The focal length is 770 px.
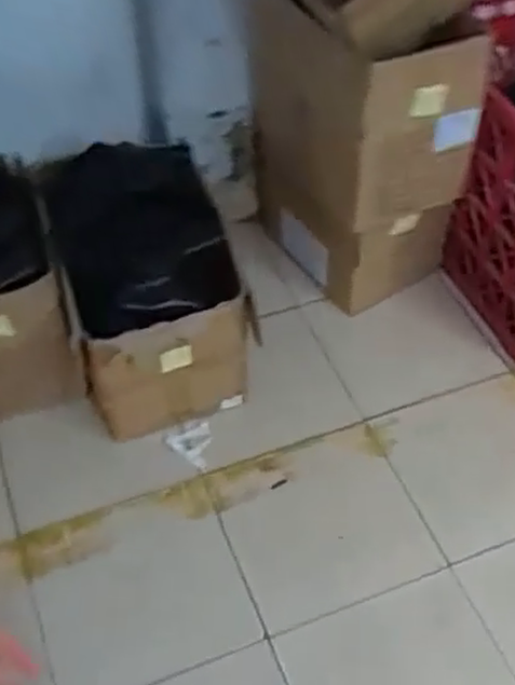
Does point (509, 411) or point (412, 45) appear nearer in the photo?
point (412, 45)

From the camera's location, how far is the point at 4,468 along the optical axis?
1.70m

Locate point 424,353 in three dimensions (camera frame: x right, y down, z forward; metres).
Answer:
(0.414, 0.029, 1.888)

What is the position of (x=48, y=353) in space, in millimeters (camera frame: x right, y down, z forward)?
(-438, 27, 1644)

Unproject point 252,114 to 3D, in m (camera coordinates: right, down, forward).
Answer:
(-0.011, -0.569, 2.017)

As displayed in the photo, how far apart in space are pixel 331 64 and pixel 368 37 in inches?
8.63

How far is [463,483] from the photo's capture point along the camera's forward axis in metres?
1.64

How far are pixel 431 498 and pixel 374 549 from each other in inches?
6.90

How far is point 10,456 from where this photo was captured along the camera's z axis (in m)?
1.72

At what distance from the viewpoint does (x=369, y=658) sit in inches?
55.34

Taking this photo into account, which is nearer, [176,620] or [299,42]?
[176,620]

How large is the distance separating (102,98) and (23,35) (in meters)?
0.20

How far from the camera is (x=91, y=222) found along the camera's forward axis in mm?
1730

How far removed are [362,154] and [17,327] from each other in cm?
78.2

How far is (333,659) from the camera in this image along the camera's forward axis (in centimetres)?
141.0

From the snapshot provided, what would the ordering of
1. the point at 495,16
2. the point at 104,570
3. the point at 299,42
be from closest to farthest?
the point at 104,570 → the point at 299,42 → the point at 495,16

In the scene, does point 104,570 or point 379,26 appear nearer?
point 379,26

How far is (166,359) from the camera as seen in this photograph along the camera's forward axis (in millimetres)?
1587

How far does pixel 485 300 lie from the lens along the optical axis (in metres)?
1.88

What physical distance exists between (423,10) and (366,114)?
0.22 meters

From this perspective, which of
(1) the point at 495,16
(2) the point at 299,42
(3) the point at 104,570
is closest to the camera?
(3) the point at 104,570

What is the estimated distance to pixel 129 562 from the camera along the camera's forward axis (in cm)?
154.9

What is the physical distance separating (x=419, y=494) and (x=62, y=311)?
0.84 m
